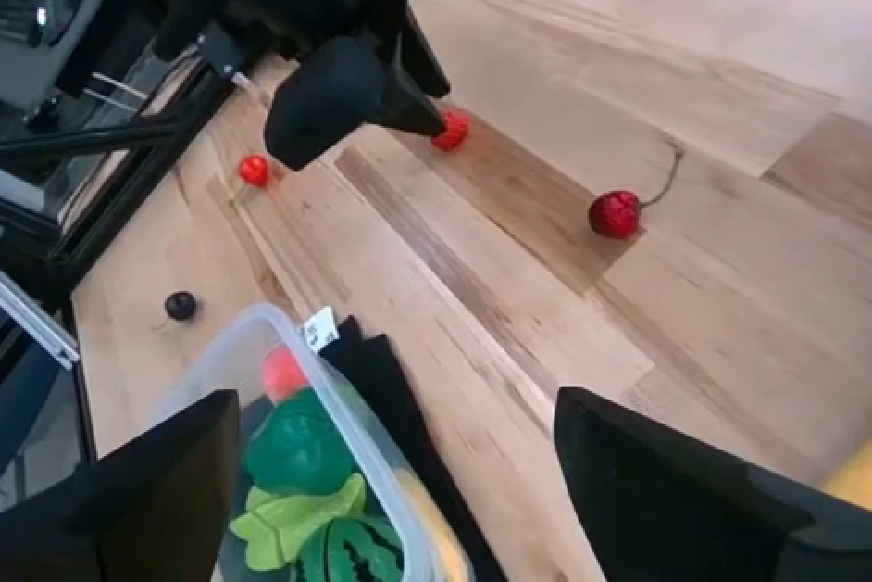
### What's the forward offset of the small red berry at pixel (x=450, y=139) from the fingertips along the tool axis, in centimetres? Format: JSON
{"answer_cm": 29.0}

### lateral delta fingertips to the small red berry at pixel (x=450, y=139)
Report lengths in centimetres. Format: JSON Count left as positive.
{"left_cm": -5.1}

